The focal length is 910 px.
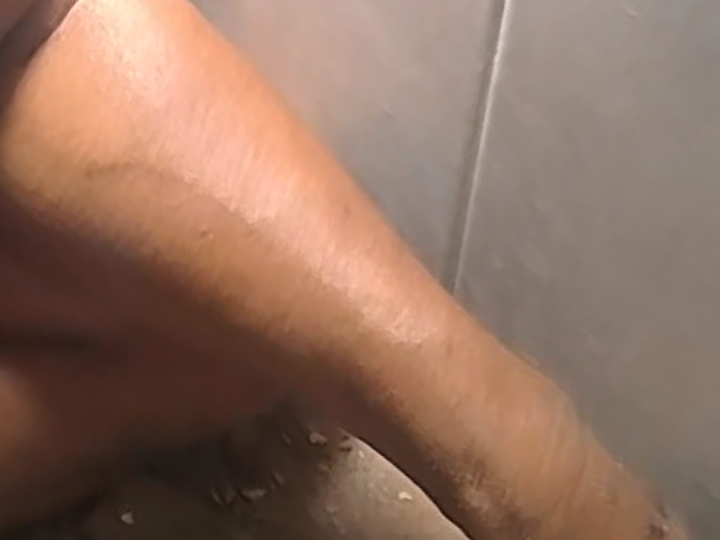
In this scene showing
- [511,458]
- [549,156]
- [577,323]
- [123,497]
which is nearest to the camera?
[511,458]

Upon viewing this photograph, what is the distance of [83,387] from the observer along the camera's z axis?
345 millimetres

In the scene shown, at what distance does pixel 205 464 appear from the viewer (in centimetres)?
44.0

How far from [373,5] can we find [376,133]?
2.24 inches

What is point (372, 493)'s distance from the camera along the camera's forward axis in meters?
0.439

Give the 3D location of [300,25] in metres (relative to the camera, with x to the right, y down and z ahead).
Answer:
(-0.025, -0.100, 0.376)

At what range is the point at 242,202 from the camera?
0.932ft

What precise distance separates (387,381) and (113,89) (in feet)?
0.410

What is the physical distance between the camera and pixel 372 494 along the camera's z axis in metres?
0.439

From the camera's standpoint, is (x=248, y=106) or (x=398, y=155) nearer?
(x=248, y=106)

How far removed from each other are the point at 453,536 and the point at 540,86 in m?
0.222

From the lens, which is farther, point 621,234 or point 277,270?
point 621,234

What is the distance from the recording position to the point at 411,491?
0.439 metres

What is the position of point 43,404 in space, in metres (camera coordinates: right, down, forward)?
(-0.123, 0.052, 0.341)

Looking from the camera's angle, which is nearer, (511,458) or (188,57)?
(511,458)

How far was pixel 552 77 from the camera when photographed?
0.299 metres

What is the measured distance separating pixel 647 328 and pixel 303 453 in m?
0.191

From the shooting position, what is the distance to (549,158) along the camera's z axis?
1.057ft

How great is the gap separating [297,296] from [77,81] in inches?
3.84

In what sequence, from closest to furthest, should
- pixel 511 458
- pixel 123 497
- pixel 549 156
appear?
pixel 511 458 < pixel 549 156 < pixel 123 497

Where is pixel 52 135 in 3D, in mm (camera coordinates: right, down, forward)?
(-98, -43, 284)

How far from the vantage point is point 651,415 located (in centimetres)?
34.8

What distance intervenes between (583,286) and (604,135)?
0.220 feet
